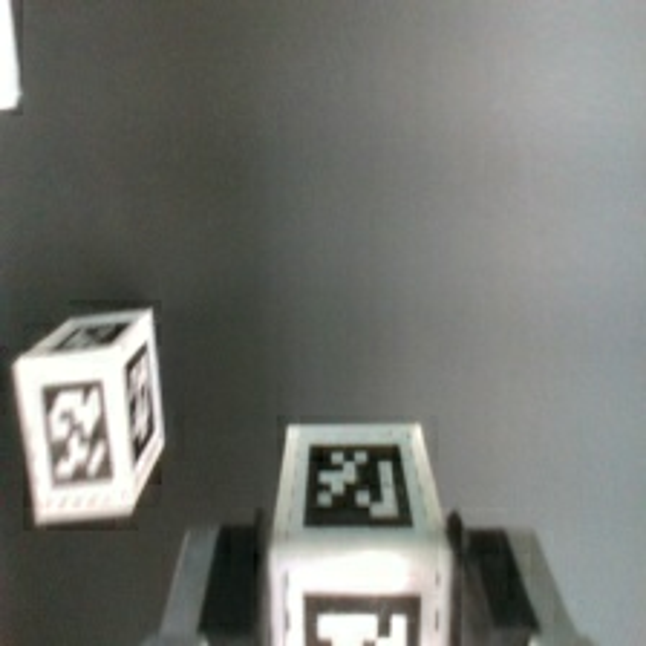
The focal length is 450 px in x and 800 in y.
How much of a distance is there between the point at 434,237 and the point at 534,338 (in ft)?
0.14

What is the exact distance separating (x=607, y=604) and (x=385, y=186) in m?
0.13

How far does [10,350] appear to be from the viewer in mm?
167

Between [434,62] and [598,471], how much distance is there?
110 mm

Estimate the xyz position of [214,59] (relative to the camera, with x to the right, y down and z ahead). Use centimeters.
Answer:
(-3.8, -4.9, 15.3)

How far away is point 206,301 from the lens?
0.17 meters

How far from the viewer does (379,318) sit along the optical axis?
0.550ft

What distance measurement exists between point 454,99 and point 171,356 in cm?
11.3

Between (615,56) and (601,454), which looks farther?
(601,454)

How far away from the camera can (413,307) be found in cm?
16.7

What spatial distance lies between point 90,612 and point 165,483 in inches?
1.78

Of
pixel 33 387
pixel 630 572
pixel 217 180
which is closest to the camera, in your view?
pixel 33 387

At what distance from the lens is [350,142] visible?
0.519 ft

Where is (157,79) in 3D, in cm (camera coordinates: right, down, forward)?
(-5.7, -4.5, 15.4)

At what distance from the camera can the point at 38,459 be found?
14.2 cm

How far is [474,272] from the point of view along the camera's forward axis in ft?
0.54

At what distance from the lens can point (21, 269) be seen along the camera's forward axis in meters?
0.16

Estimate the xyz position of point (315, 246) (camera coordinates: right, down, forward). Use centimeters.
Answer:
(-0.4, -1.4, 16.3)

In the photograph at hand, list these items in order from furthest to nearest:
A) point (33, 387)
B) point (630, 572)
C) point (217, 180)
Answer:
point (630, 572), point (217, 180), point (33, 387)

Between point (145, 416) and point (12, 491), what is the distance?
0.06m

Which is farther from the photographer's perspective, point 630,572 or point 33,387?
point 630,572

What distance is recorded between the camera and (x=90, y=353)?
5.43 inches

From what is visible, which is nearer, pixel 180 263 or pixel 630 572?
pixel 180 263
